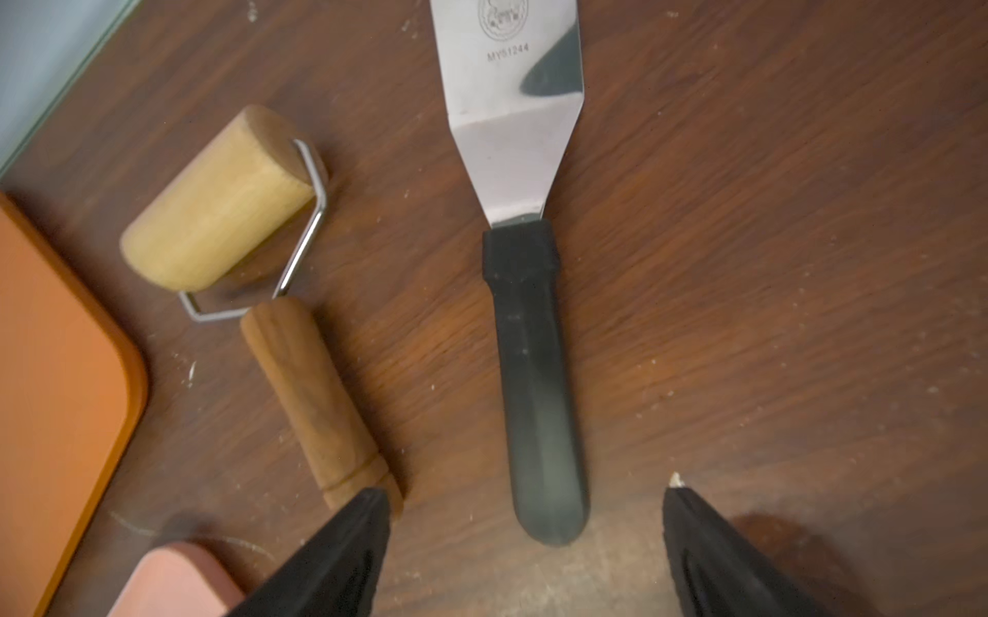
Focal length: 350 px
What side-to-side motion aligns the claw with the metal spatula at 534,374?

right by 1.3 cm

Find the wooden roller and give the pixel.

224,203

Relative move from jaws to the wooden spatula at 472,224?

I don't see the wooden spatula anywhere in the frame.

